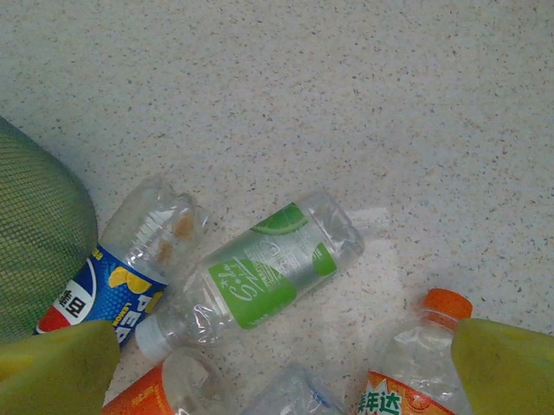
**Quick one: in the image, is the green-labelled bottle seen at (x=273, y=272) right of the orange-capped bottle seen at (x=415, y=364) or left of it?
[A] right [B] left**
[B]

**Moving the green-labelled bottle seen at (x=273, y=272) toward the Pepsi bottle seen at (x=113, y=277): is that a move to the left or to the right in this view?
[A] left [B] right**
[A]

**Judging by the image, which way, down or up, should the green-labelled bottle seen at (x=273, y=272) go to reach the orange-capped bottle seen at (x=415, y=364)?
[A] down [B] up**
[A]

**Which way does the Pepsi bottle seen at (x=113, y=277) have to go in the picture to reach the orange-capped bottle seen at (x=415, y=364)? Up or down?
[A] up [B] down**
[B]

